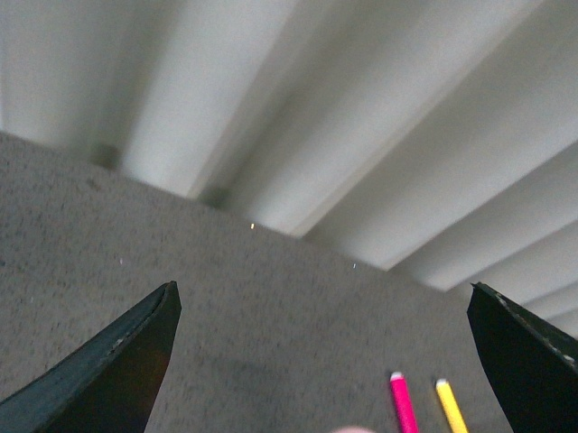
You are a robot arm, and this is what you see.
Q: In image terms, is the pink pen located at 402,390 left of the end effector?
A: no
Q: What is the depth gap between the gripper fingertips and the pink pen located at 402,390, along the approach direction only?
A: roughly 17.1 cm
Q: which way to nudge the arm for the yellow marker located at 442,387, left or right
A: right
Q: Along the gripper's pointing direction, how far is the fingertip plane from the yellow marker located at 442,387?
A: roughly 20.4 cm
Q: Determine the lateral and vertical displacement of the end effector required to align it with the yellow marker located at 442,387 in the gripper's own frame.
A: 18.3 cm to the right, then 33.1 cm down
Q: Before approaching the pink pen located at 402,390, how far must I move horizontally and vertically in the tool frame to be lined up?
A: 11.6 cm to the right, then 28.9 cm down
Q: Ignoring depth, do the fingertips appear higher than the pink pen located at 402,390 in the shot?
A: yes
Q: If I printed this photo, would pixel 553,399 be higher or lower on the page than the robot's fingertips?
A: lower
